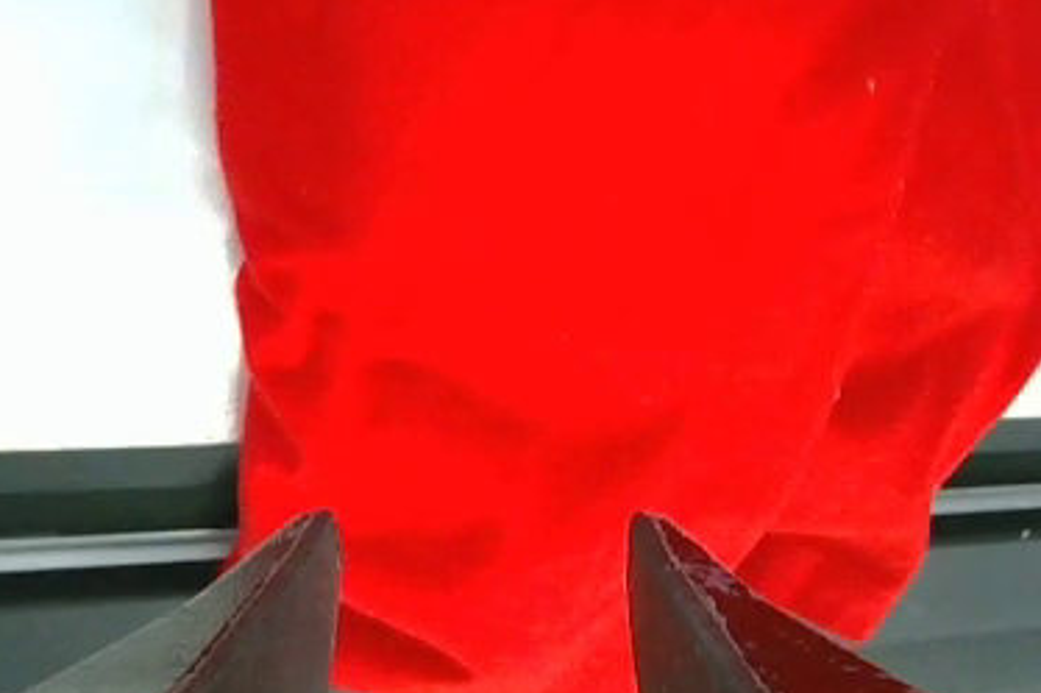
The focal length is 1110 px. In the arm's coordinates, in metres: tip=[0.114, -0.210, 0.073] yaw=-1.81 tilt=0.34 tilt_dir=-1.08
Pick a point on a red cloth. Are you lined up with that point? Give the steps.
Red cloth: at (702, 96)
Where the gripper would land: (373, 337)
Error right in the picture ≈ 0.057 m
Error up in the picture ≈ 0.036 m
Picture right, in the arm's axes = (cos(yaw), sin(yaw)) = (cos(-1.81), sin(-1.81)) = (-0.237, -0.972)
Picture up, in the arm's axes = (-sin(yaw), cos(yaw)) = (0.972, -0.237)
Move = error right × picture right + error up × picture up = 0.057 × (-0.237, -0.972) + 0.036 × (0.972, -0.237) = (0.021, -0.064) m
New position = tip + move = (0.114, -0.210) + (0.021, -0.064) = (0.135, -0.274) m
Distance to move = √(0.021² + (-0.064)²) = 0.067 m
Lined up (within 0.02 m)? 0.067 ≥ 0.02, so no
